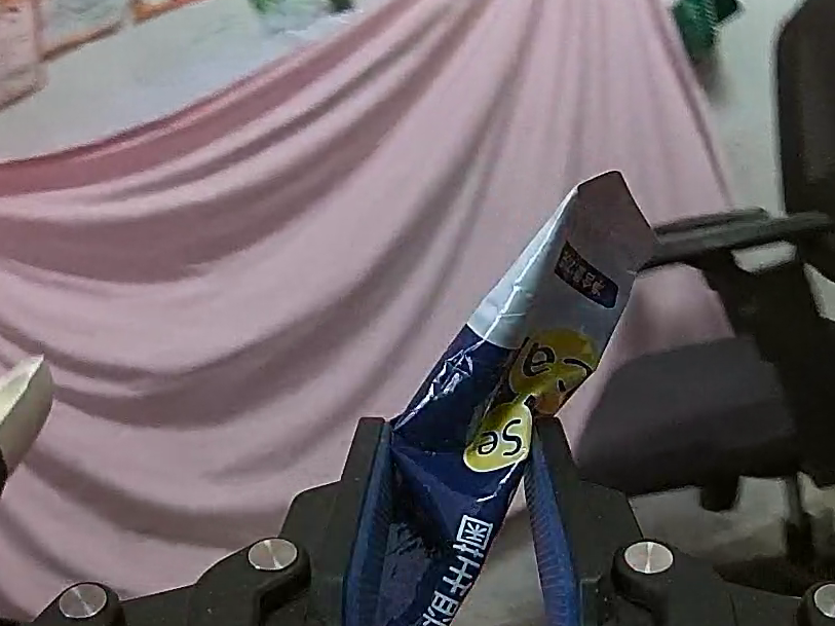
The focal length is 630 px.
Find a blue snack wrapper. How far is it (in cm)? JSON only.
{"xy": [442, 487], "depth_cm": 10.4}
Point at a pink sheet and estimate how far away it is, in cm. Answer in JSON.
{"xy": [248, 274], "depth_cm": 110.7}
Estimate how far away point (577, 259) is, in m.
0.115
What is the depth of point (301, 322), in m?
1.083
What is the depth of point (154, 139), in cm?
109.1
